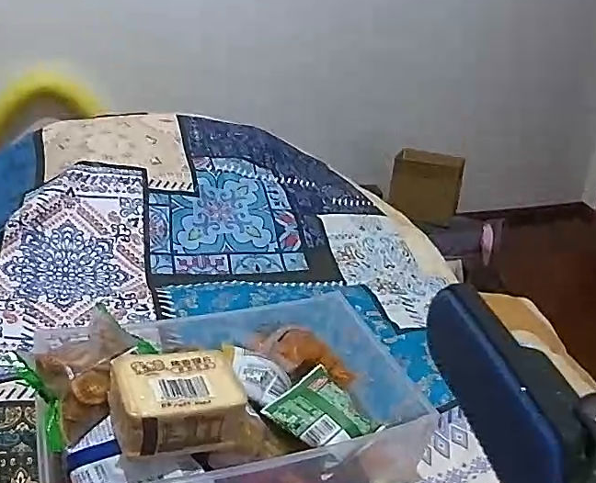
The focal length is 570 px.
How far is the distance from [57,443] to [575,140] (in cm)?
226.5

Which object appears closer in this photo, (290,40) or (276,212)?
(276,212)

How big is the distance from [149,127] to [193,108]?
80.2 cm

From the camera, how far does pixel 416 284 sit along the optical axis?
652 mm

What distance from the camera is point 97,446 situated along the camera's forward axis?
1.046 feet

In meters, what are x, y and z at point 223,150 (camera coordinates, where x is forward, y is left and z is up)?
(0.794, 0.106, 0.130)

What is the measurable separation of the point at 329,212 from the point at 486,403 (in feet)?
2.239

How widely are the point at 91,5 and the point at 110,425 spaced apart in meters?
1.295

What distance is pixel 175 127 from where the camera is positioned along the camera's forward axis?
797 millimetres

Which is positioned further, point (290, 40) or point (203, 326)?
point (290, 40)

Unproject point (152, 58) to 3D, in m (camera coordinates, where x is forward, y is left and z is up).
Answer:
(1.437, 0.391, 0.494)

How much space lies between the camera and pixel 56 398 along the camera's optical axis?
33.0 centimetres

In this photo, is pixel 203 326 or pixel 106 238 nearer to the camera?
pixel 203 326

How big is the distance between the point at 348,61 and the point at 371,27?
125 millimetres

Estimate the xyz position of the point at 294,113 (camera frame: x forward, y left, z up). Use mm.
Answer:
(1652, 7, 379)

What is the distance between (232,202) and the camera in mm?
723

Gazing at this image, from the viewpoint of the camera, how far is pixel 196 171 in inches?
28.94

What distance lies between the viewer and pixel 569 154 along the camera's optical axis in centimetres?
214.0

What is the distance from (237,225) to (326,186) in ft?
0.618

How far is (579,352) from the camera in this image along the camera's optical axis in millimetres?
1617

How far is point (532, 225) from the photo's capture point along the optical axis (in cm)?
224.2

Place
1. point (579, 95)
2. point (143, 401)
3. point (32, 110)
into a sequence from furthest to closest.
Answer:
1. point (579, 95)
2. point (32, 110)
3. point (143, 401)

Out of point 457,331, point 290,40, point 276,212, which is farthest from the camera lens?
point 290,40
